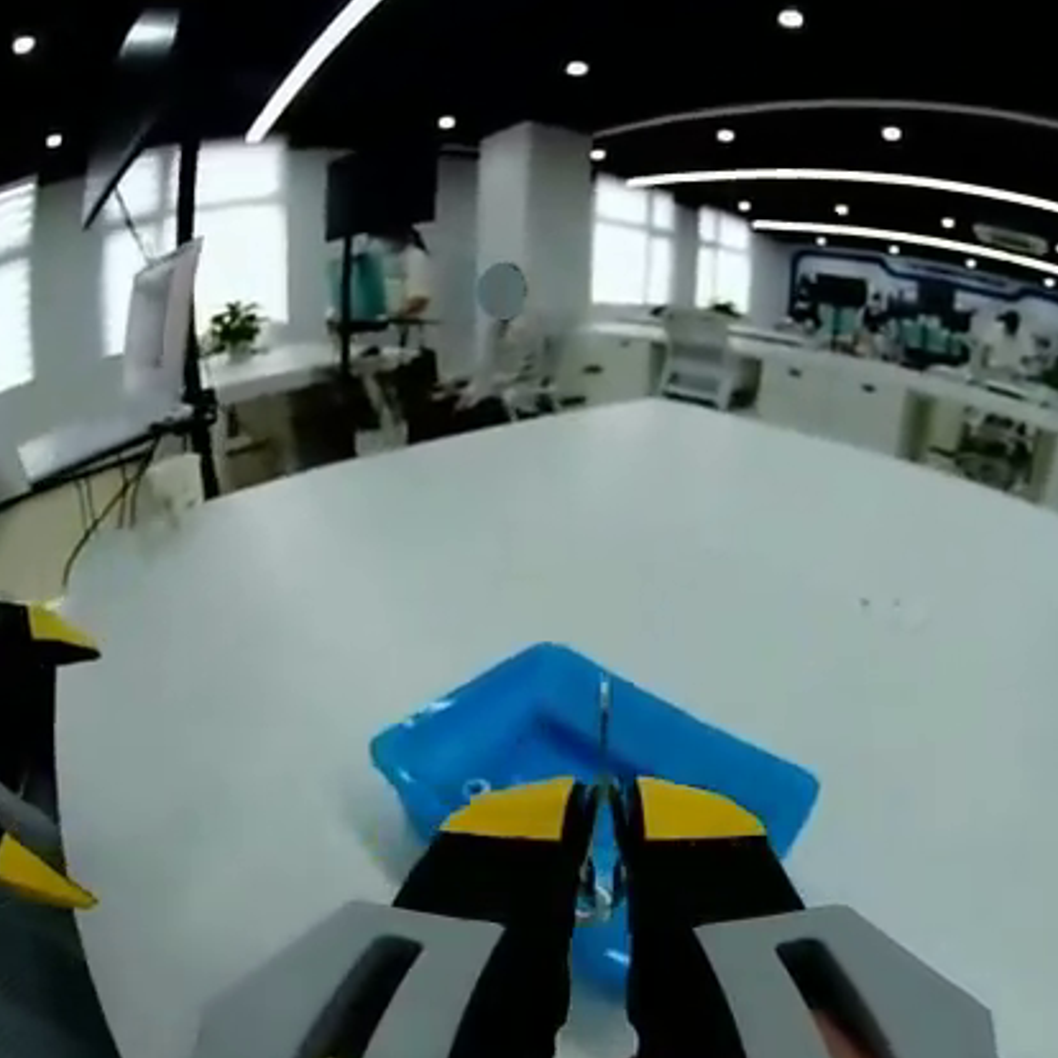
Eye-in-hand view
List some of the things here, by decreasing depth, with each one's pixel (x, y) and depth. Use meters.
black monitor: [829, 290], 4.803 m
black monitor: [934, 297], 4.356 m
white cabinet: [604, 369], 3.392 m
white office chair: [701, 366], 2.922 m
white cabinet: [790, 394], 2.565 m
green potted plant: [236, 328], 2.414 m
white cabinet: [867, 410], 2.300 m
white office chair: [535, 389], 2.295 m
black monitor: [392, 190], 1.497 m
blue plastic tray: [532, 716], 0.290 m

